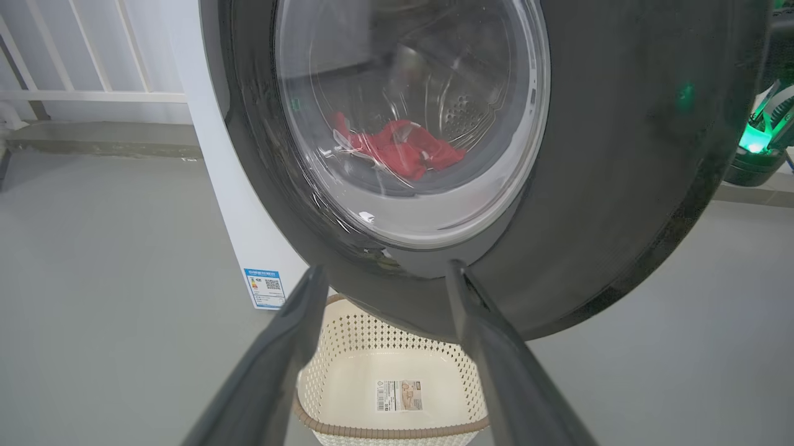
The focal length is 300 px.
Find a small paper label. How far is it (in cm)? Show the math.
Pixel: (398, 394)
Endpoints: (376, 396), (421, 396)
Size in pixels = 421 - 376 = 45 px
Real size ≈ 7.4 cm
Distance from the camera = focal length * real size / size in pixels = 300 * 7.4 / 45 = 49.3 cm
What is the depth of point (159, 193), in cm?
95.0
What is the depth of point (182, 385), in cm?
48.6
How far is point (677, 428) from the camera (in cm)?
46.1
